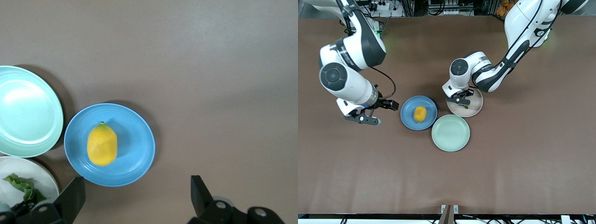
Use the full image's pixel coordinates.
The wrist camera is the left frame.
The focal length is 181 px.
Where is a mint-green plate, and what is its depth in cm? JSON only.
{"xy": [28, 112], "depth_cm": 38.9}
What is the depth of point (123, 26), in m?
0.351
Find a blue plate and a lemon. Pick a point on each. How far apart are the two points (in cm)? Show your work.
Blue plate: at (135, 140), depth: about 39.9 cm
Lemon: at (101, 144), depth: about 34.9 cm
Offset in the image plane: about 6.1 cm
Depth offset = 39.9 - 34.9 = 5.0 cm
Distance = sqrt(offset in the image plane^2 + depth offset^2) = sqrt(6.1^2 + 5.0^2) = 7.9 cm
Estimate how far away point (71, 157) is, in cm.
39.7
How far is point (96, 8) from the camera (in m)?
0.343
